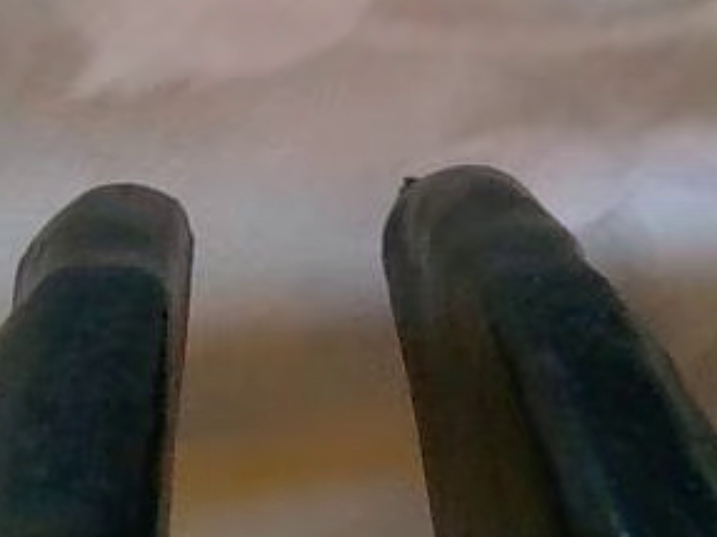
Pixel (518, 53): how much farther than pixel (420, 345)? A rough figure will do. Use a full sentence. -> Subtracting the depth of pixel (420, 345) from that of pixel (518, 53) gives 62 mm.
